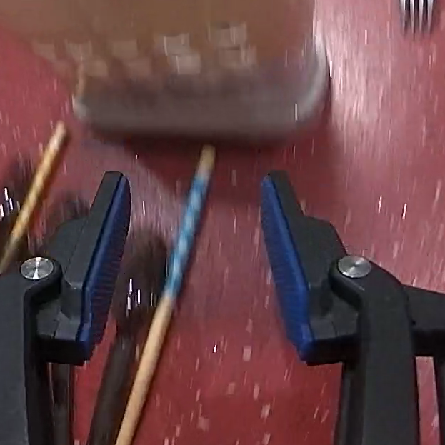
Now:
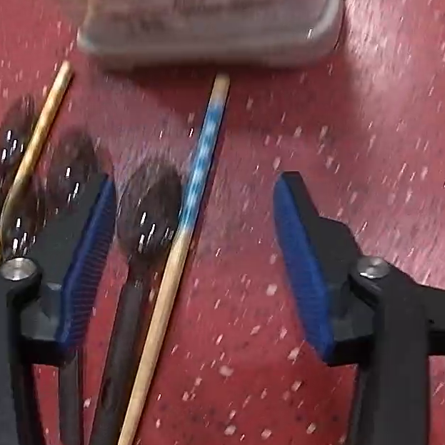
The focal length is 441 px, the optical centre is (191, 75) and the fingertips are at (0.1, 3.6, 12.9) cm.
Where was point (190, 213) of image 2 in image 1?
[174, 280]
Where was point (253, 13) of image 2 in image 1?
[238, 95]
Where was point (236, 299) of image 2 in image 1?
[214, 361]
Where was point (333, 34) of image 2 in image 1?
[316, 111]
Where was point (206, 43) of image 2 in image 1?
[194, 118]
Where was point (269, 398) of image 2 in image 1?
out of view
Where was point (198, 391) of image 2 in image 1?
[178, 441]
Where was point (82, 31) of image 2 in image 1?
[76, 96]
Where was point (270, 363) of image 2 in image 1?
[244, 417]
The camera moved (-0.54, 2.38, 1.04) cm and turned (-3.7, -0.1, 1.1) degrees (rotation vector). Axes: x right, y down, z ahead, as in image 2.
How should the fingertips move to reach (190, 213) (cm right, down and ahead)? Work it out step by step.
Match in image 1: (174, 280)
Lens distortion: too large to triangulate
Depth by eye ≈ 18.8 cm
Right of the camera ≈ -0.1 cm
Down from the camera ≈ 6.1 cm
From the fingertips = (right, down, depth) - fingertips = (-0.1, 6.1, 18.8) - (0.1, 3.6, 12.9) = (-0.2, 2.5, 5.9) cm
Between the fingers? no
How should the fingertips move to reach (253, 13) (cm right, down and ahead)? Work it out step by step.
Match in image 1: (238, 95)
Lens distortion: small
Corrected for the turn = (238, 95) rotated by (3.7, 0.1, -1.1) degrees = (239, 66)
Shift in y = 66 - 13 = 53 px
Pixels from centre = 66 - 75 = -9 px
Depth = (focal length · move down - pixels from centre · move ahead) / shift = (441 · 2.38 - (-9) · 1.04) / 53 = (1049.58 - (-9.36)) / 53 = 1058.94 / 53 = 20.0 cm
Right of the camera = (x - centre x) · depth / focal length = (253 - 191) · 20.0 / 441 = 2.8 cm
Down from the camera = (y - centre y) · depth / focal length = (13 - 75) · 20.0 / 441 = -2.8 cm
From the fingertips = (right, down, depth) - fingertips = (2.8, -2.8, 20.0) - (0.1, 3.6, 12.9) = (2.7, -6.4, 7.1) cm
Between the fingers? no
